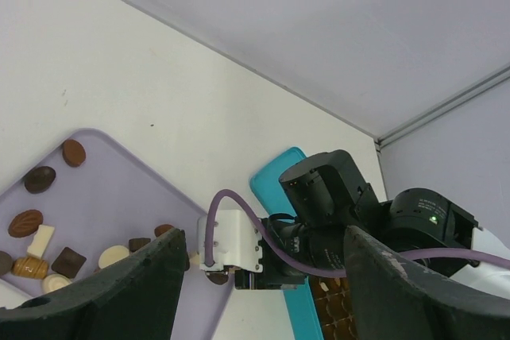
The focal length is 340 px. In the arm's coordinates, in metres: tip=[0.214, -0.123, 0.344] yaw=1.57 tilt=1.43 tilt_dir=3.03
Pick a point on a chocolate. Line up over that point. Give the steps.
Chocolate: pixel (70, 261)
Going straight down, the gripper lands at: (80, 326)
Offset right in the image: about -0.030 m
Offset up in the image: about 0.065 m
Image right, in the arm's axes = (cos(yaw), sin(yaw)) = (cos(1.57), sin(1.57)) = (0.001, 1.000)
Image up, in the arm's axes = (-sin(yaw), cos(yaw)) = (-1.000, 0.001)
Move = offset right * image right + offset up * image up = -0.030 * (0.001, 1.000) + 0.065 * (-1.000, 0.001) = (-0.065, -0.030) m
New position = tip + move = (0.214, -0.123) + (-0.065, -0.030) = (0.149, -0.153) m
Distance to move = sqrt((-0.065)^2 + (-0.030)^2) = 0.072 m
Lined up already (within 0.02 m)? 0.072 >= 0.02, so no
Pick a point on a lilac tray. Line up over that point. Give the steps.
Lilac tray: pixel (105, 204)
Going straight down, the gripper lands at: (80, 326)
Offset right in the image: about -0.006 m (as if seen from straight overhead; perspective puts the point's pixel right of the landing spot)
Offset up in the image: about 0.150 m
Image right, in the arm's axes = (cos(yaw), sin(yaw)) = (cos(1.57), sin(1.57)) = (0.001, 1.000)
Image up, in the arm's axes = (-sin(yaw), cos(yaw)) = (-1.000, 0.001)
Move = offset right * image right + offset up * image up = -0.006 * (0.001, 1.000) + 0.150 * (-1.000, 0.001) = (-0.150, -0.006) m
New position = tip + move = (0.214, -0.123) + (-0.150, -0.006) = (0.064, -0.129) m
Distance to move = sqrt((-0.150)^2 + (-0.006)^2) = 0.150 m
Lined up already (within 0.02 m)? 0.150 >= 0.02, so no
